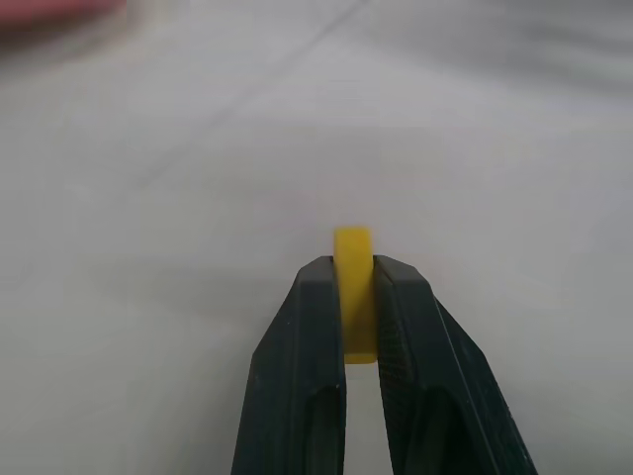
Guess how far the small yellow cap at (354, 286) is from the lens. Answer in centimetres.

About 8.8 cm

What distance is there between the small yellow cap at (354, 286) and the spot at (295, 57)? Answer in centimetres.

About 19.1 cm

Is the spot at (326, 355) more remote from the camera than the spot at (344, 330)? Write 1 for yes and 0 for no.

0

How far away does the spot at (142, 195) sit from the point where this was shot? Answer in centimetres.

About 17.2 cm

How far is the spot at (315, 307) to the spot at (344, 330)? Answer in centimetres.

About 1.6 cm

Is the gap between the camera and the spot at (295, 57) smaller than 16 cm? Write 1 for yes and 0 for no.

0

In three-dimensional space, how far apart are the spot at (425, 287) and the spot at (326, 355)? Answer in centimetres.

About 2.5 cm

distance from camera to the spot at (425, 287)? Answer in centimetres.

About 7.5 cm

